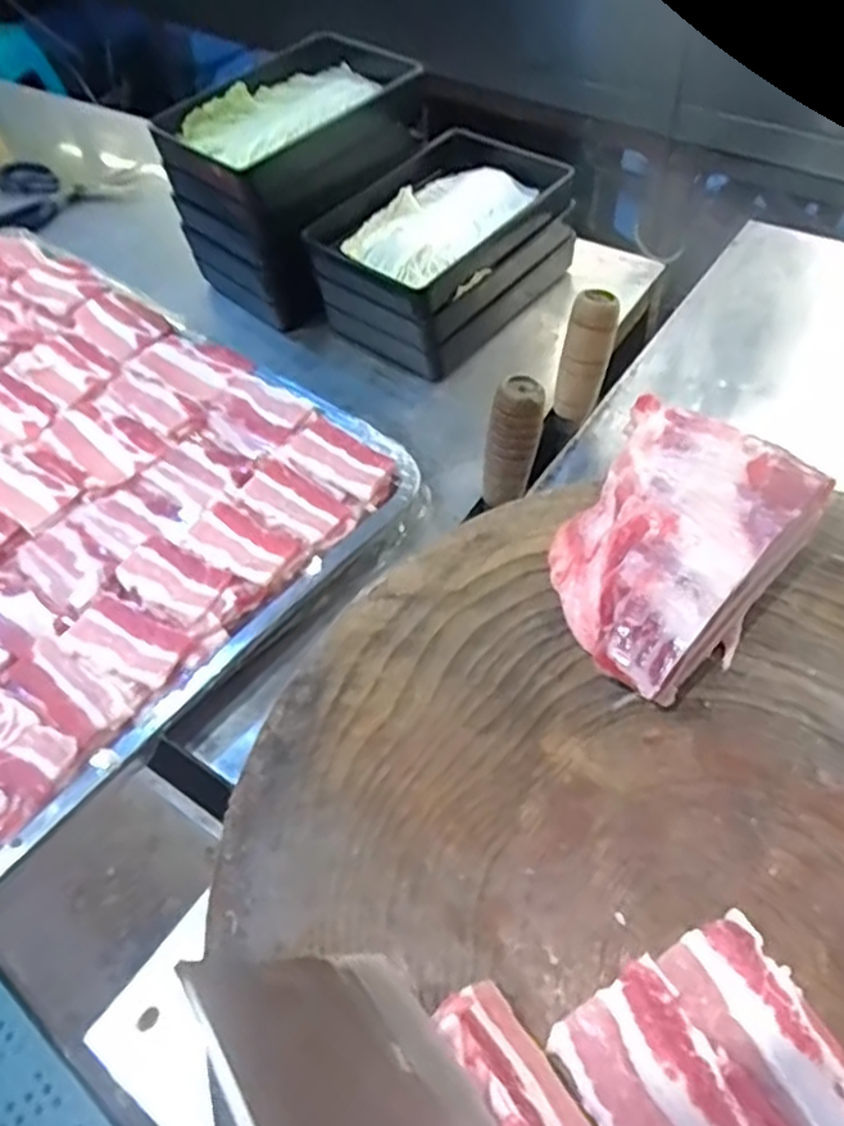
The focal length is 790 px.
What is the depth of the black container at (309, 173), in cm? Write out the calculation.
Edge pixels: (371, 45), (224, 297)
Physical span: about 25.0 cm
Span in the image = sqrt((371 - 224)^2 + (297 - 45)^2) = 292 px
Distance = focal length * physical span / span in the image = 790 * 25.0 / 292 = 67.6 cm
